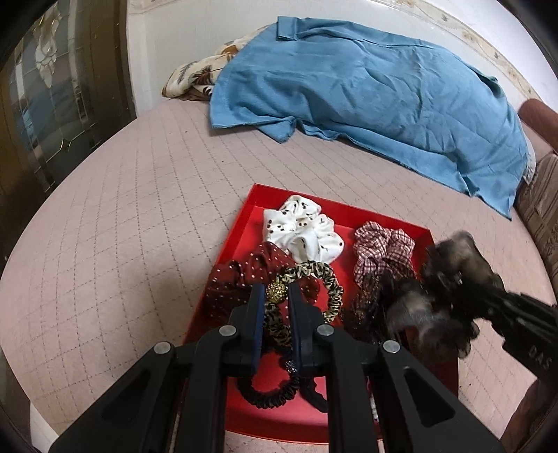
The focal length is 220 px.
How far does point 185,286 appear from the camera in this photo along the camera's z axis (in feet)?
0.610

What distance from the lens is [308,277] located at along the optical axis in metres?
0.150

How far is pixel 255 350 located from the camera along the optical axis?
0.238 ft

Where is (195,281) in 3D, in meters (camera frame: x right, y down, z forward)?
(-0.078, 0.046, 0.191)

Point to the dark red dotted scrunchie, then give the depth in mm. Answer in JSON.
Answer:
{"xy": [258, 268], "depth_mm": 164}

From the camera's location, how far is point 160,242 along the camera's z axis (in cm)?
21.7

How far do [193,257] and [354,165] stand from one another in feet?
1.071

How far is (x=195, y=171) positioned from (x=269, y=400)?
0.313 metres

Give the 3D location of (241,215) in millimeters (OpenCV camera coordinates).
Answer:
(-36, -18, 211)

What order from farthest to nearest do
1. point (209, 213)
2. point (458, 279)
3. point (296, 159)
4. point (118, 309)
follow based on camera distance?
point (296, 159) → point (209, 213) → point (118, 309) → point (458, 279)

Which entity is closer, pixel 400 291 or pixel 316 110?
pixel 400 291

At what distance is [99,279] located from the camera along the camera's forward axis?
0.567 feet

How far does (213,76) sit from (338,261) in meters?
0.543

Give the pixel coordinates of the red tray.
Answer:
(241,229)

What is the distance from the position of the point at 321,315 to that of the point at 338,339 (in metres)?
0.020

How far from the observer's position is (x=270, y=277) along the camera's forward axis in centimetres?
16.3

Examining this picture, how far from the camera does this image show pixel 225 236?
23.1cm

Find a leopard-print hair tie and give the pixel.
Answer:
(314, 278)

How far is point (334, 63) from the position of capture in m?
0.397

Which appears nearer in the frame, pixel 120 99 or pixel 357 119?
pixel 357 119
